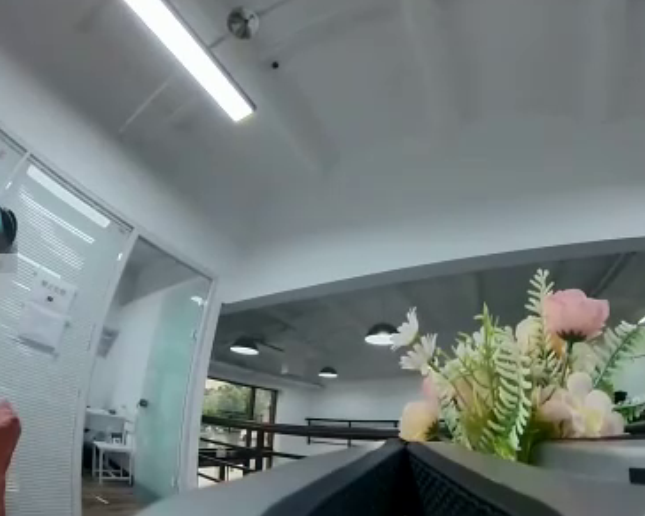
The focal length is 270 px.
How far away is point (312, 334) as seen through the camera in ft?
22.895

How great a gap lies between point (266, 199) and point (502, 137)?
9.206ft

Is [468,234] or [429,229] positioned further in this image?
[429,229]

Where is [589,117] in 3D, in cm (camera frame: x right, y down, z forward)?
(259.9, -168.8, 185.5)

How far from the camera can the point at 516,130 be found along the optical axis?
7.093 feet

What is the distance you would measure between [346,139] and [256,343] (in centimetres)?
418.7

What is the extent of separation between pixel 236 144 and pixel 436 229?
2.291 metres

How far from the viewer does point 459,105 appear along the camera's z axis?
2359mm

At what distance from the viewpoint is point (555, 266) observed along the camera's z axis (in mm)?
3763

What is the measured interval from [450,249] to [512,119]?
1.756 m

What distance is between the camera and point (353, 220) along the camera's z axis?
8.538 feet

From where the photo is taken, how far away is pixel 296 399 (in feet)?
24.292

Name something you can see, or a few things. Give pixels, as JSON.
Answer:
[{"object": "flowers", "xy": [536, 367]}]

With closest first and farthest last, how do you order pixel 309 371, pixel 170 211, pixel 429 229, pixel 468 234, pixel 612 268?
pixel 468 234 → pixel 429 229 → pixel 170 211 → pixel 612 268 → pixel 309 371

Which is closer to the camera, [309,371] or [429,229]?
[429,229]

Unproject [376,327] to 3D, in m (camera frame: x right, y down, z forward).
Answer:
(0.748, 0.981, 3.683)

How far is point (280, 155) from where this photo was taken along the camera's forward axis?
308.7 centimetres

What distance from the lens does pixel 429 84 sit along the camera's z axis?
2.284 meters
